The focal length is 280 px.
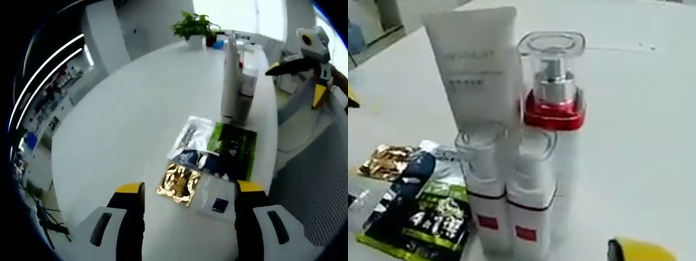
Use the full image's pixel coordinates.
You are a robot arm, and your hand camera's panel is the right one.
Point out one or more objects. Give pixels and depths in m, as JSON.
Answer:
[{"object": "white tube", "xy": [480, 75], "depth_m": 0.166}, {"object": "red collar", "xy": [553, 122], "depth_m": 0.162}]

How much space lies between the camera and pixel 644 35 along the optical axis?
612mm

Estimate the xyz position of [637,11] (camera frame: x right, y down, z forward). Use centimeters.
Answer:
(38.2, -35.9, 78.5)

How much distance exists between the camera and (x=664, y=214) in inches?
9.53

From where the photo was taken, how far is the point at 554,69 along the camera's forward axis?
155 mm

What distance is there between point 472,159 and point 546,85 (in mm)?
60

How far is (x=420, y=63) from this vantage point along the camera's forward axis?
23.21 inches

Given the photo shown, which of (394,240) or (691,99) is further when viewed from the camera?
(691,99)

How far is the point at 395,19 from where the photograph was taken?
3.261 metres

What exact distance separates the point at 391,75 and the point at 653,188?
53.6 centimetres

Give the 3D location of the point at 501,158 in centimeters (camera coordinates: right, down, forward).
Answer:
(-1.1, 1.6, 16.1)

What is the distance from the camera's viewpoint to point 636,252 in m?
0.093

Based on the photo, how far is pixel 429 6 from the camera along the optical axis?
8.626ft

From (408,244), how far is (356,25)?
12.093 feet

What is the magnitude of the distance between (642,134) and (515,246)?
221mm

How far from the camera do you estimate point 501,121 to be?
0.175m

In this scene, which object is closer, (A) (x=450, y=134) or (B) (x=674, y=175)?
(B) (x=674, y=175)
